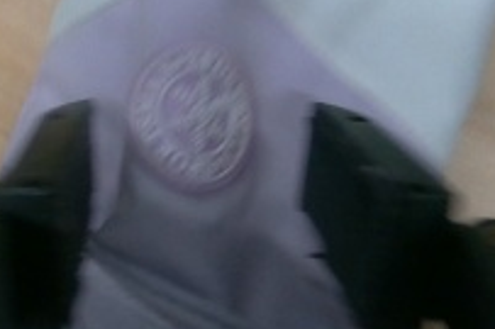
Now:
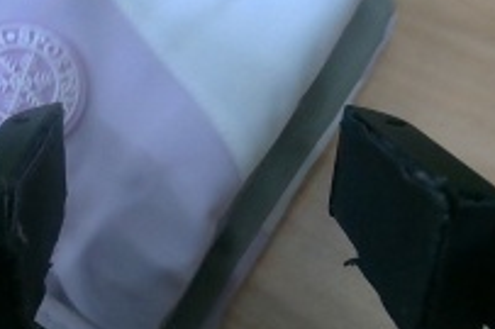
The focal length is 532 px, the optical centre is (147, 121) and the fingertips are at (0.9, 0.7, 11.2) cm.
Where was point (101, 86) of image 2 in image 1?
[266, 98]
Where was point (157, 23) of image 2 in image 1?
[315, 19]
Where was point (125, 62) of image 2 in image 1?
[288, 67]
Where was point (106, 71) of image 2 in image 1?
[269, 80]
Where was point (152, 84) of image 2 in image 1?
[320, 87]
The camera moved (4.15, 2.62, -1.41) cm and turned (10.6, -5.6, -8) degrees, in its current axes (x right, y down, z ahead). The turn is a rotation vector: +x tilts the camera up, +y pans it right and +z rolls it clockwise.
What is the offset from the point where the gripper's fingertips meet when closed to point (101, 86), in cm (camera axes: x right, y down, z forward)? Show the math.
In image 1: (266, 98)
Lens distortion: small
Corrected for the turn = (266, 98) rotated by (-10.6, 5.6, 8) degrees = (319, 219)
Shift in x = 319 - 101 = 218 px
Pixels from centre = 319 - 147 = 172 px
Depth = (focal length * move right - pixels from centre * move ahead) / shift = (532 * 4.15 - 172 * (-1.41)) / 218 = (2207.8 - (-242.52)) / 218 = 2450.32 / 218 = 11.2 cm
Right of the camera = (x - centre x) * depth / focal length = (101 - 147) * 11.2 / 532 = -1.0 cm
Down from the camera = (y - centre y) * depth / focal length = (86 - 121) * 11.2 / 532 = -0.7 cm
Offset = (right, down, depth) - fingertips = (-1.0, -0.7, 11.2) - (0.9, 0.7, 11.2) = (-1.9, -1.4, 0.0) cm
Between the fingers? maybe
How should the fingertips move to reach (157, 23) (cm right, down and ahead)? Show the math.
In image 1: (315, 19)
Lens distortion: small
Corrected for the turn = (315, 19) rotated by (-10.6, 5.6, 8) degrees = (377, 145)
Shift in x = 377 - 157 = 220 px
Pixels from centre = 377 - 147 = 230 px
Depth = (focal length * move right - pixels from centre * move ahead) / shift = (532 * 4.15 - 230 * (-1.41)) / 220 = (2207.8 - (-324.3)) / 220 = 2532.1 / 220 = 11.5 cm
Right of the camera = (x - centre x) * depth / focal length = (157 - 147) * 11.5 / 532 = 0.2 cm
Down from the camera = (y - centre y) * depth / focal length = (23 - 121) * 11.5 / 532 = -2.1 cm
Offset = (right, down, depth) - fingertips = (0.2, -2.1, 11.5) - (0.9, 0.7, 11.2) = (-0.7, -2.8, 0.3) cm
Between the fingers? no
